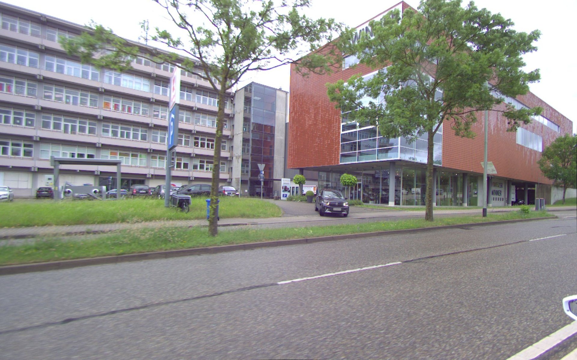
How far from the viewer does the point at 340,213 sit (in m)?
18.8

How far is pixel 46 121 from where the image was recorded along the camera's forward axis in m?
50.8

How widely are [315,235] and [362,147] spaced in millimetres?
21491

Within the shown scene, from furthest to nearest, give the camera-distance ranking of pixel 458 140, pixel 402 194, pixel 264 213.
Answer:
1. pixel 458 140
2. pixel 402 194
3. pixel 264 213

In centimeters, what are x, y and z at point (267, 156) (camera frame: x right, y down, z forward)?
(-466, -497, 5880)

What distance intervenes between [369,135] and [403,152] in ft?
11.8

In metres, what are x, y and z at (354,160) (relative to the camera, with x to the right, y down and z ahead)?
(6.47, -2.13, 29.84)

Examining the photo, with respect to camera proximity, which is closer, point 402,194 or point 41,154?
point 402,194

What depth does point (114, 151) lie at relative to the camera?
49.4 meters

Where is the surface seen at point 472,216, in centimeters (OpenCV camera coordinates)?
(943, 169, 1532)

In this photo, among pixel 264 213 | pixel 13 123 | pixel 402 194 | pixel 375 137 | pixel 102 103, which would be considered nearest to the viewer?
pixel 264 213

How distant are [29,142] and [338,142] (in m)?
44.6

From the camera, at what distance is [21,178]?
4238 centimetres

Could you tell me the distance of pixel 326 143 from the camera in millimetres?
33305

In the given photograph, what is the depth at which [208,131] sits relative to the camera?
192ft

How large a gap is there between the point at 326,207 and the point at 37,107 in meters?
47.0

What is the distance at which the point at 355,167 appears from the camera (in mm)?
38020

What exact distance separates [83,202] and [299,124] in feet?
85.6

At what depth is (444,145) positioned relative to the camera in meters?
31.0

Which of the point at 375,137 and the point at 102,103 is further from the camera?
the point at 102,103

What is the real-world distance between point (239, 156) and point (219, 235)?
5053 centimetres

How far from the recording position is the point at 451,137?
3189 cm

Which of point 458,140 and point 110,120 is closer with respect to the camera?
point 458,140
